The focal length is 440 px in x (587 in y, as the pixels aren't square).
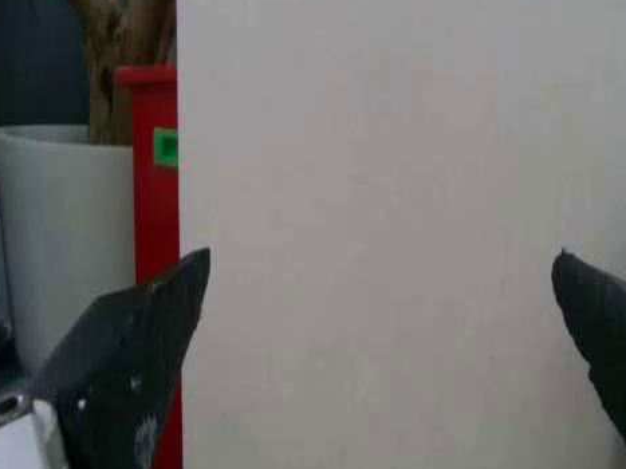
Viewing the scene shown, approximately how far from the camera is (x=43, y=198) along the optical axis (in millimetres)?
726

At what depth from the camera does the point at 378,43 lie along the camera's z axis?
402 millimetres

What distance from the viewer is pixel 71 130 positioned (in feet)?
3.335

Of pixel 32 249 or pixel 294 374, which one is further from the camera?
pixel 32 249

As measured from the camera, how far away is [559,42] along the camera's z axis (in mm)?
357

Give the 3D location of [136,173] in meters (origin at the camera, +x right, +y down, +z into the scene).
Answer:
(-0.258, -0.066, 0.666)

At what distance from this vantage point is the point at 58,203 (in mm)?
724

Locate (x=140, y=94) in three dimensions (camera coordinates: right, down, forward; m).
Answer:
(-0.243, -0.148, 0.645)

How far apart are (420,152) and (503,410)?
8.09 inches

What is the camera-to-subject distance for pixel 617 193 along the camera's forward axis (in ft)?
1.170

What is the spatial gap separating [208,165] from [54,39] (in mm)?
771

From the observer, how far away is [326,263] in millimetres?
443

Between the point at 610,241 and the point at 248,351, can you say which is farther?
the point at 248,351

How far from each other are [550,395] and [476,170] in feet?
0.576

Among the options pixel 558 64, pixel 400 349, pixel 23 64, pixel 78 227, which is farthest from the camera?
pixel 23 64

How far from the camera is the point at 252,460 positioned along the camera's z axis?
49.9 cm

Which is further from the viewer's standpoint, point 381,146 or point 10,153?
point 10,153

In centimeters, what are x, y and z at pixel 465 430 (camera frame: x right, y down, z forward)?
(15.4, 14.8, 42.0)

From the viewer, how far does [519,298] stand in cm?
39.0

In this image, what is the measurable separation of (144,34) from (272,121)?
51.5 centimetres

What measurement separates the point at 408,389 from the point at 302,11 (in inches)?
11.62

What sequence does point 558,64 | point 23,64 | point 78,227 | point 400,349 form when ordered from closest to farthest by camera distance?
point 558,64, point 400,349, point 78,227, point 23,64

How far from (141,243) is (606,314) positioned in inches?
26.09
